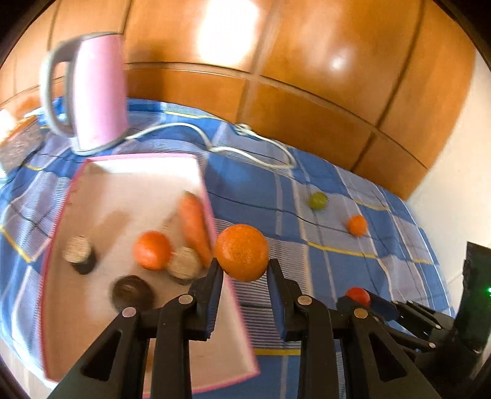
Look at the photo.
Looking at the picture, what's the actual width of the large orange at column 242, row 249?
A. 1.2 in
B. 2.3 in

A.

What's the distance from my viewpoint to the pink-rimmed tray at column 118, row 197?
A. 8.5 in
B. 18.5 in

A.

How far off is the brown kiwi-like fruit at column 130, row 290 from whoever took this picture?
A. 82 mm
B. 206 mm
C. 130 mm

C.

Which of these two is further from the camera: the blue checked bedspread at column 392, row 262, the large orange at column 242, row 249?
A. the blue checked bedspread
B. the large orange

A.

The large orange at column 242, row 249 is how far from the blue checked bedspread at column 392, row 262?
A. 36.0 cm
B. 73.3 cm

A.

